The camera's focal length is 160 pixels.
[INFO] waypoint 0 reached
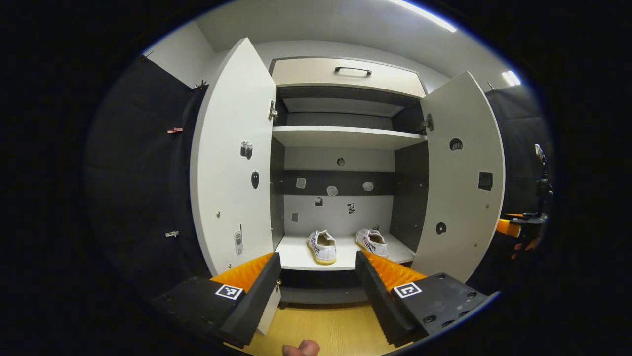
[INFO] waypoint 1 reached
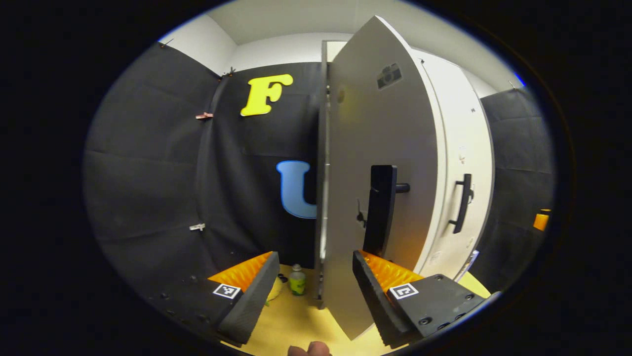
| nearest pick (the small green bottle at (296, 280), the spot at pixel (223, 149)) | small green bottle at (296, 280) |
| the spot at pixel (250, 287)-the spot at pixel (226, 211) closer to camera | spot at pixel (250, 287) |
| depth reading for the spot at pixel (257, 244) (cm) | 79.7 |
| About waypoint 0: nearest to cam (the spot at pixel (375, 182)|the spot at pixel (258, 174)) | spot at pixel (258, 174) |
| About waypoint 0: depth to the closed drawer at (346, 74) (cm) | 37.3 |
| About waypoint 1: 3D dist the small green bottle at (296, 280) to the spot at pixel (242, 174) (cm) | 63.1 |
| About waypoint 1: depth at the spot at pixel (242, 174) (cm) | 77.3 |
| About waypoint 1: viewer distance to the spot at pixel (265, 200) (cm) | 78.1 |
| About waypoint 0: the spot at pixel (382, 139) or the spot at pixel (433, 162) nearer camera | spot at pixel (433, 162) |
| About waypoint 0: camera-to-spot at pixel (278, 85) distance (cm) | 39.4 |
